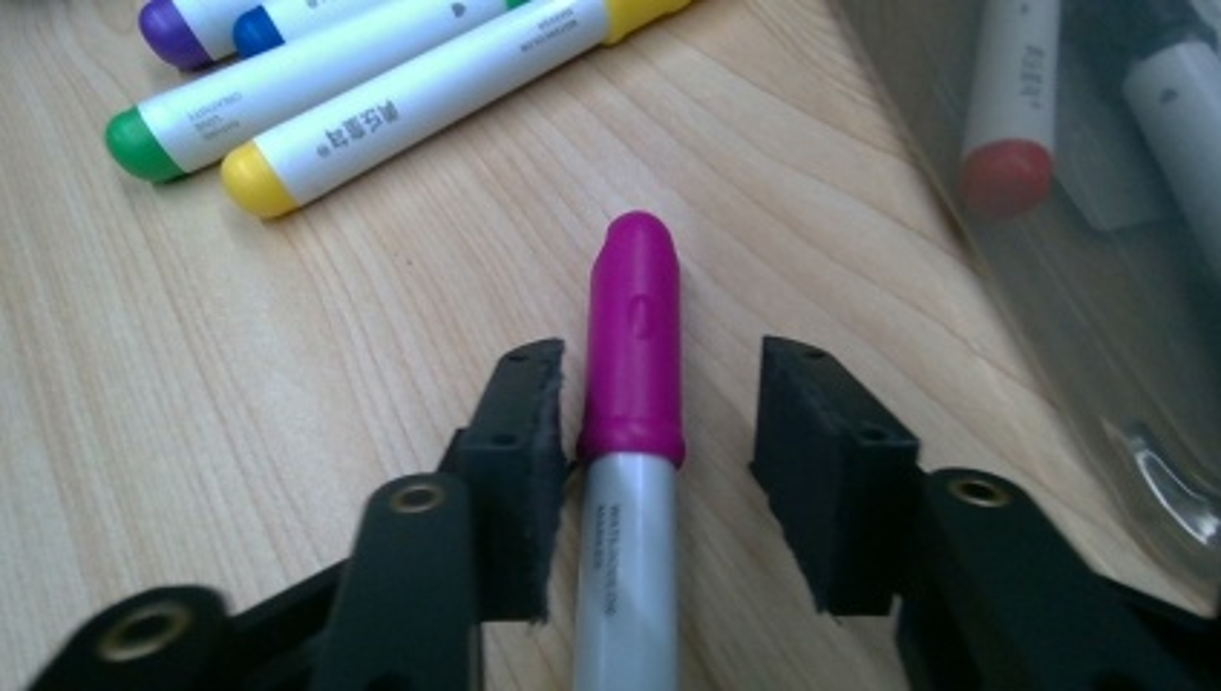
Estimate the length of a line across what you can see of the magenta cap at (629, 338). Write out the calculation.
True size ≈ 1.3 cm
Endpoints: (588, 338), (678, 338)
Size in the image = 678 − 588 = 90 px
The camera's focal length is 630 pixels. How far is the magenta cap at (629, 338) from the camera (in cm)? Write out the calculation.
Depth = focal length × true size ÷ size in the image = 630 × 1.3 ÷ 90 = 9.1 cm
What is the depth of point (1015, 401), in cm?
11.4
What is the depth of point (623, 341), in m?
0.089
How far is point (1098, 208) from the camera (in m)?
0.127
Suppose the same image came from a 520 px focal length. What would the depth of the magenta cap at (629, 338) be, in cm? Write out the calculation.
Depth = focal length × true size ÷ size in the image = 520 × 1.3 ÷ 90 = 7.5 cm
